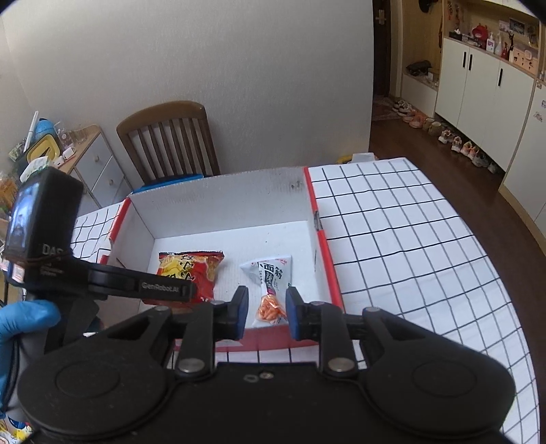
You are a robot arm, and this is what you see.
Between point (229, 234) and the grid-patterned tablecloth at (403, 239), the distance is 276 mm.
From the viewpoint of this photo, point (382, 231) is 371 mm away.
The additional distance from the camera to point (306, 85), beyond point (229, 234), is 543 mm.
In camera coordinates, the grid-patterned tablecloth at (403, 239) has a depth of 355 mm.
